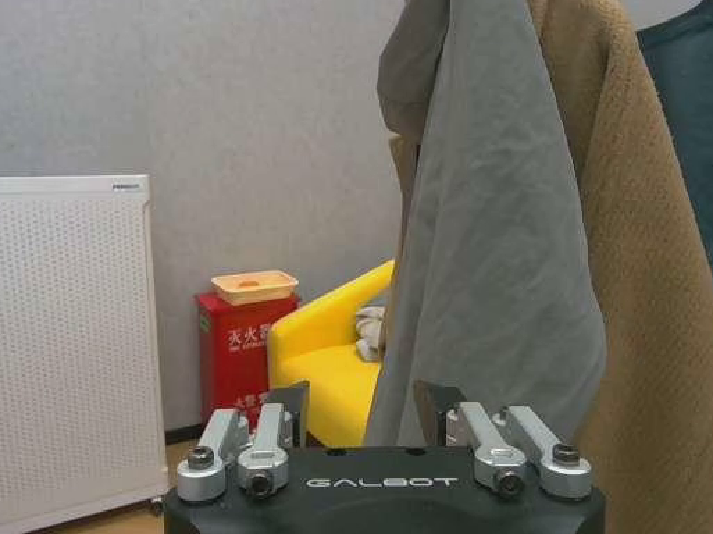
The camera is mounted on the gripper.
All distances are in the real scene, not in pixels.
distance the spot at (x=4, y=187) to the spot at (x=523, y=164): 1.42 metres
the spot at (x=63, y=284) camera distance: 1.45 metres
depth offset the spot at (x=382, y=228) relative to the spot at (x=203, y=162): 0.46 metres
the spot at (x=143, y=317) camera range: 1.59 metres
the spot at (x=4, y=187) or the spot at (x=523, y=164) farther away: the spot at (x=4, y=187)
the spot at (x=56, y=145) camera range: 1.74 metres
